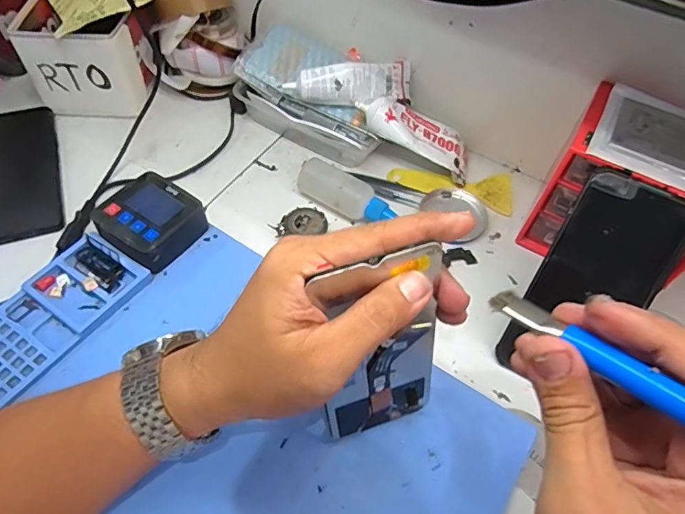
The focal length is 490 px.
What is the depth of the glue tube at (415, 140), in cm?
48.6
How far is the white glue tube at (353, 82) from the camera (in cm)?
49.1
